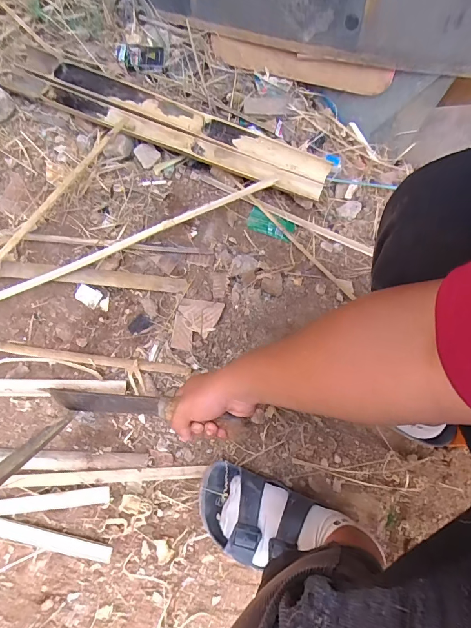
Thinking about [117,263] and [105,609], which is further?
[117,263]

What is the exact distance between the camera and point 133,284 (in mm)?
703

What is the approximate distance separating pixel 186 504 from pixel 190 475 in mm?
41

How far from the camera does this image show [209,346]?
2.173 ft

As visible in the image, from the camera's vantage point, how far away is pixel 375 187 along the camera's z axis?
0.823m

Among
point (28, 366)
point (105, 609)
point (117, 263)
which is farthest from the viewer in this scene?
point (117, 263)

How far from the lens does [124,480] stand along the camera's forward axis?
565 mm

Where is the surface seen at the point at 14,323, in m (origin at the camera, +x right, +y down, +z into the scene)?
(-0.405, 0.018, 0.675)

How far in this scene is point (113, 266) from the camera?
28.39 inches

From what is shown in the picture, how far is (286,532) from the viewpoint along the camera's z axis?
494 millimetres

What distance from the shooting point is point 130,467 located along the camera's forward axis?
0.569 m

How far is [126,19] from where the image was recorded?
0.926m

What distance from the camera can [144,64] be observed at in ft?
2.916

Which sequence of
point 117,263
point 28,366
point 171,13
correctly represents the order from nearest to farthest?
point 28,366
point 117,263
point 171,13

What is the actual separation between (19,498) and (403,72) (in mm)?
1039

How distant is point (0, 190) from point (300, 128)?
26.75 inches

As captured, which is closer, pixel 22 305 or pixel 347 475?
pixel 347 475

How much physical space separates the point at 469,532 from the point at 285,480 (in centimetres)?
32.4

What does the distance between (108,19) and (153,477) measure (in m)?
1.089

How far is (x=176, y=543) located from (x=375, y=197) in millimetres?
776

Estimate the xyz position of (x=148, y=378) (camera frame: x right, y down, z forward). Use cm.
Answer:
(-15.1, 11.2, 63.6)

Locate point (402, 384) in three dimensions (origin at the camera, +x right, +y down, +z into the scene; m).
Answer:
(0.125, 0.053, 0.276)

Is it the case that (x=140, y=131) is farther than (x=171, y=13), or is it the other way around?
(x=171, y=13)
